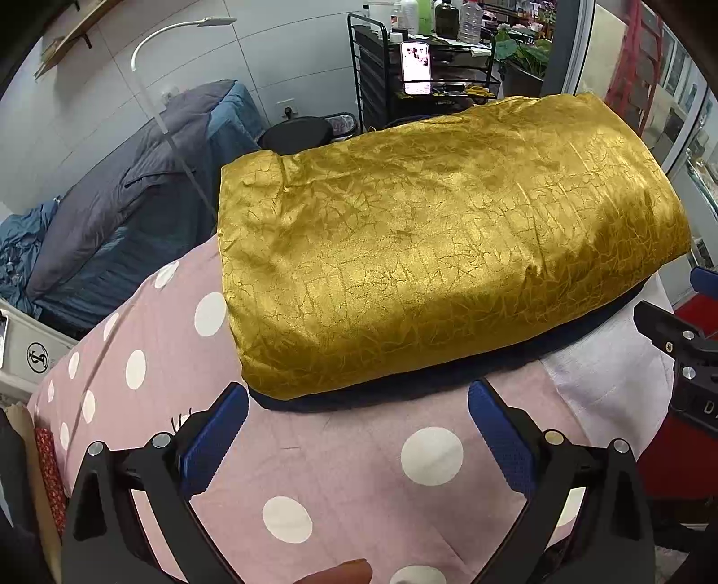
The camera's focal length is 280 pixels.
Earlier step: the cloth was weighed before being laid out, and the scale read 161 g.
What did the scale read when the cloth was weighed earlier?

161 g

Distance from the lit phone at (415, 67) to the gold garment at (449, 238) in cm?

64.3 centimeters

Is the round black stool at (296, 132) nearer to the point the photo was taken from than the gold garment at (449, 238)?

No

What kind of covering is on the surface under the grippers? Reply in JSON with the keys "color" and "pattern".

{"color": "pink", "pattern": "white polka dots"}

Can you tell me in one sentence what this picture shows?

Black gripper jaws with blue pads reach toward a shiny gold piece of fabric lying on a pink polka-dot cover, with a cluttered black shelf and a blue-covered pile in the room behind.

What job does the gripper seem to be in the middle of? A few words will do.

Folding or handling fabric

